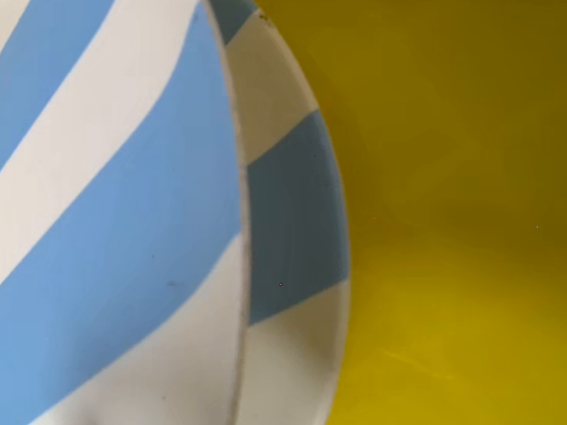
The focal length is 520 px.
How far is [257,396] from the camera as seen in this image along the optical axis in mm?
135

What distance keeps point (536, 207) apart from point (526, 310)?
2.4cm

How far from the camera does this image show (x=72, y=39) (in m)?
0.110

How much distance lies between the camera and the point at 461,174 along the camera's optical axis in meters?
0.167

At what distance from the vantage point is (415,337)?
169 millimetres

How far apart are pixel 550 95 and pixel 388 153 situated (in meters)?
0.037

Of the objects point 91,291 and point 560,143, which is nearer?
point 91,291

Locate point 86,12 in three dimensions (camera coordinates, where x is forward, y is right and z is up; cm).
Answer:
(10.8, -4.2, 4.2)

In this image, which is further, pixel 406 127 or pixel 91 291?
pixel 406 127

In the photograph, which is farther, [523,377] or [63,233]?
[523,377]

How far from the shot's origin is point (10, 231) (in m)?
0.117

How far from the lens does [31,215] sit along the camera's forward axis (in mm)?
113

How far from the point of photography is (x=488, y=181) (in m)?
0.166

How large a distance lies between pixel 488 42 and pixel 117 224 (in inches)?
4.55

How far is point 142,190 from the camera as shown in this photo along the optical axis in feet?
0.297

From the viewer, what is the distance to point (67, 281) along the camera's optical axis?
10.1 centimetres

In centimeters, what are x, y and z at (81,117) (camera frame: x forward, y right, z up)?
(10.6, -4.3, 2.0)

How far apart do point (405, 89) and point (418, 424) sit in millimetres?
88

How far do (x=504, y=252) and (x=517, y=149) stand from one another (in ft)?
0.082

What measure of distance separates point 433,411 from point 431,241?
4.4cm

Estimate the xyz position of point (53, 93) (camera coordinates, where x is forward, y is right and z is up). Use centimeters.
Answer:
(11.2, -5.3, 2.7)
